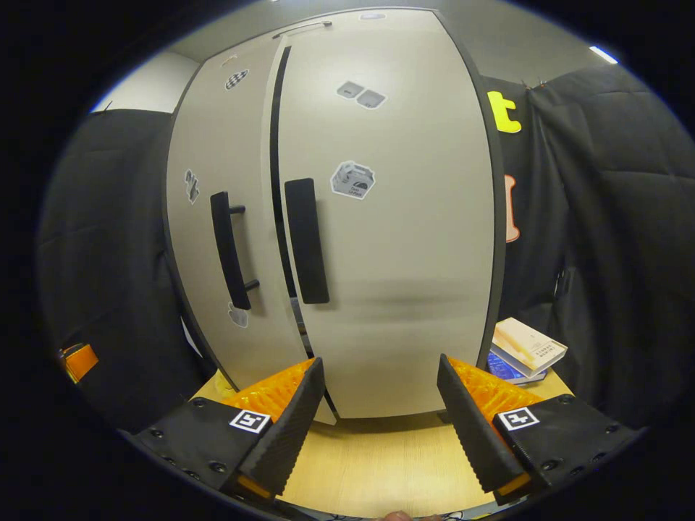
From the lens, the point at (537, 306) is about 708mm away.
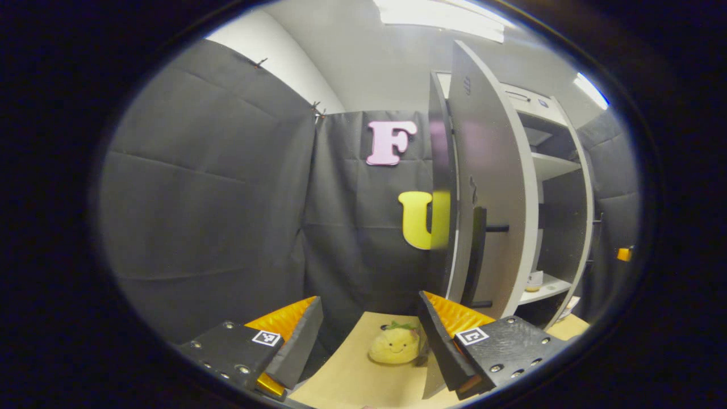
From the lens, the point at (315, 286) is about 971mm away.
